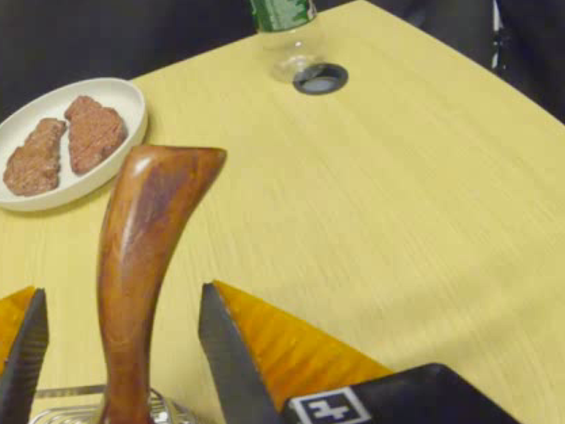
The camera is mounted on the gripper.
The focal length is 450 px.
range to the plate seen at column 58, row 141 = 38.1 cm
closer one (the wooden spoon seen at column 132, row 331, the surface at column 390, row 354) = The wooden spoon seen at column 132, row 331
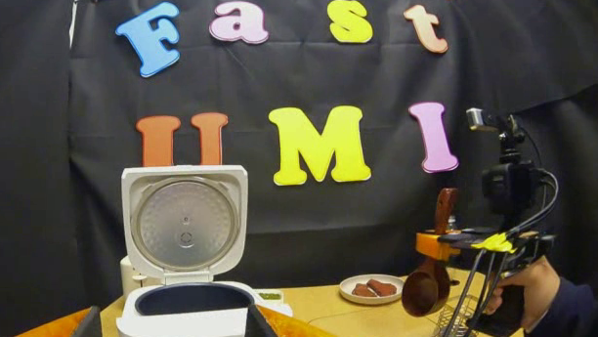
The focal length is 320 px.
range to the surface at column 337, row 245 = 103.2 cm
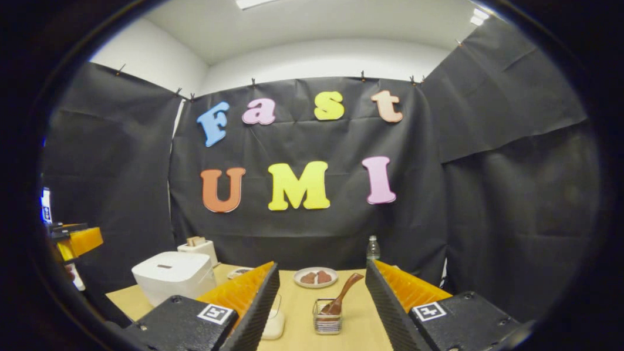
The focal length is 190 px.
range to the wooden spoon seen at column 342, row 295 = 37.5 cm
